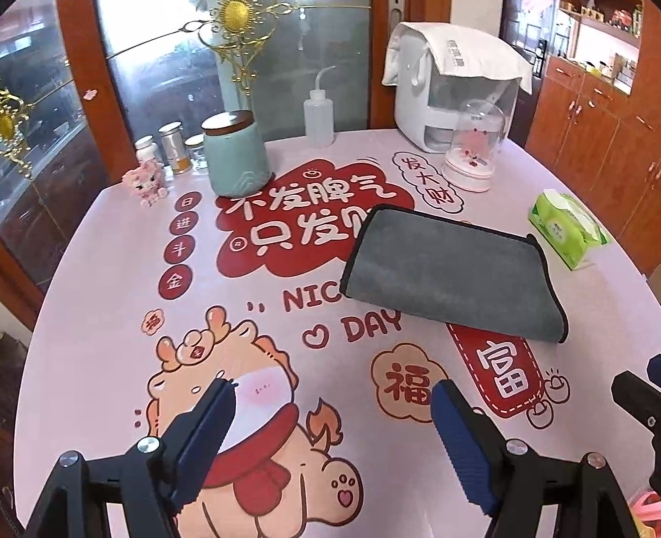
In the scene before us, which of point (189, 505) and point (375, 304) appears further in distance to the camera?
point (375, 304)

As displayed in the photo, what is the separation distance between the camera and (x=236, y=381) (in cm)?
29.4

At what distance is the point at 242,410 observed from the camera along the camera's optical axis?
273mm

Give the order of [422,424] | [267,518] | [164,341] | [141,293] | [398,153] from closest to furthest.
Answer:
[267,518]
[422,424]
[164,341]
[141,293]
[398,153]

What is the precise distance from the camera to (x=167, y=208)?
0.51 metres

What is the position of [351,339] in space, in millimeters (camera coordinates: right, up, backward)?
(23, -76, -326)

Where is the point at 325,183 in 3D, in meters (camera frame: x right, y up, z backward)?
(-0.010, 0.154, -0.538)

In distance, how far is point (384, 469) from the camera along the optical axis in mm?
232

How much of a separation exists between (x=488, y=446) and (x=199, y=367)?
0.31m

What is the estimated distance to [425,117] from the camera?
1.807ft

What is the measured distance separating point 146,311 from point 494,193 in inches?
24.70

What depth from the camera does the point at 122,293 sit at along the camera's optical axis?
0.38 meters

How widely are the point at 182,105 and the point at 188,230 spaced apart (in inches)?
14.24

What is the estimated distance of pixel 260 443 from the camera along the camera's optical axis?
0.822ft

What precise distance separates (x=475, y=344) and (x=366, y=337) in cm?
12.8

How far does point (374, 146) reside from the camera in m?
0.65

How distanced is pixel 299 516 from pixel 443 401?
0.21 metres

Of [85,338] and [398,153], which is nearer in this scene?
[85,338]

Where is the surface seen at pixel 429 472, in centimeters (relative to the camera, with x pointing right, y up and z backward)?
(9.3, -18.5, -22.6)

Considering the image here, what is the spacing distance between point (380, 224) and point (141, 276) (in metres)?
0.36

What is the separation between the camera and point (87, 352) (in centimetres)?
31.2

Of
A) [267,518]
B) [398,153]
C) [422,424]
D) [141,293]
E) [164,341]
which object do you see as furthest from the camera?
[398,153]

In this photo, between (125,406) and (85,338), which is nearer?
(125,406)
